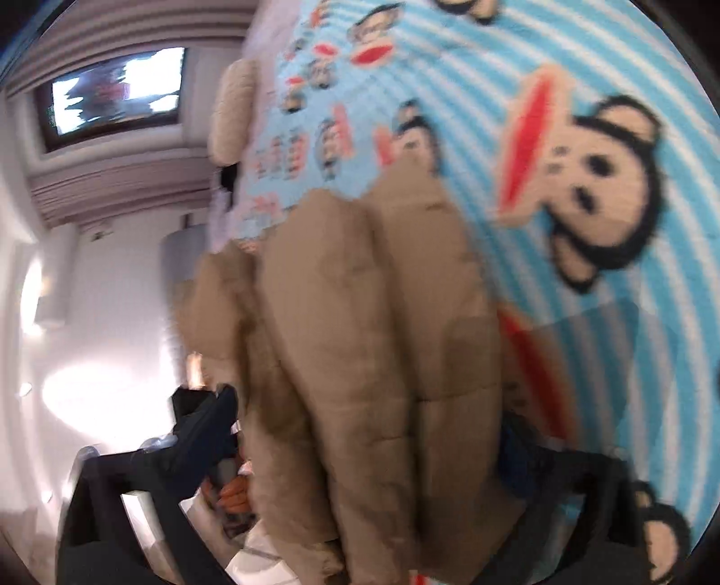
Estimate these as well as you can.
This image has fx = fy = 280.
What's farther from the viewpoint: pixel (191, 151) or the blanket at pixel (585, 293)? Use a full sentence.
Comparing pixel (191, 151) with the blanket at pixel (585, 293), the object at greater depth is pixel (191, 151).
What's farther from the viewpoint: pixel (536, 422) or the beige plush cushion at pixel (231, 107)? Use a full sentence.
Comparing pixel (536, 422) with the beige plush cushion at pixel (231, 107), the object at greater depth is the beige plush cushion at pixel (231, 107).
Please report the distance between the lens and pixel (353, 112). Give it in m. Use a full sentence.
Looking through the camera, pixel (353, 112) is about 0.197 m away.
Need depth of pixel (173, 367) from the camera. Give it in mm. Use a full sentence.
Looking through the camera, pixel (173, 367) is about 1367 mm away.
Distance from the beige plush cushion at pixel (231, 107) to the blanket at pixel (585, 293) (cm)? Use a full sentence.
Going straight from the blanket at pixel (585, 293) to the beige plush cushion at pixel (231, 107) covers 82.9 cm.
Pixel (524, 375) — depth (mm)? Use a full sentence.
Pixel (524, 375) is at a depth of 104 mm.
